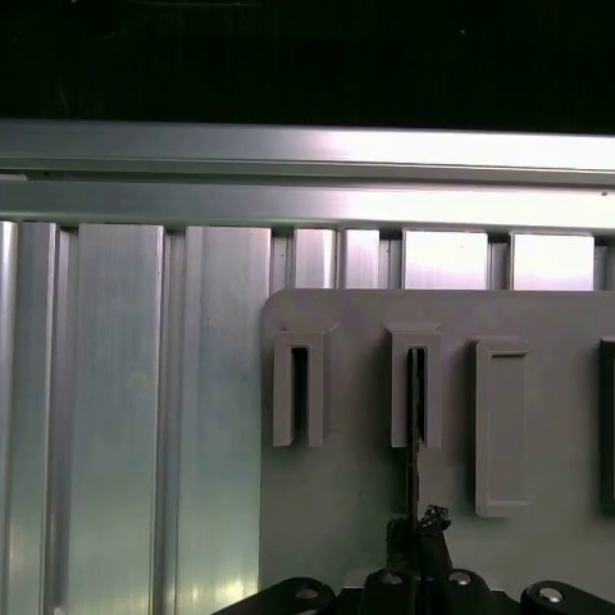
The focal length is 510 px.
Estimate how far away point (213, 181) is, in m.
0.183
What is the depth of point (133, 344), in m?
0.181
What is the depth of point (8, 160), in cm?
18.0
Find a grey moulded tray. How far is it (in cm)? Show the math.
Pixel: (601, 422)
Edges: (521, 588), (524, 292)
Apparent size = √((524 − 521)² + (588 − 292)²) = 296 px
Actual size ≈ 10.5 cm
Depth = focal length × actual size ÷ apparent size = 510 × 10.5 ÷ 296 = 18.1 cm
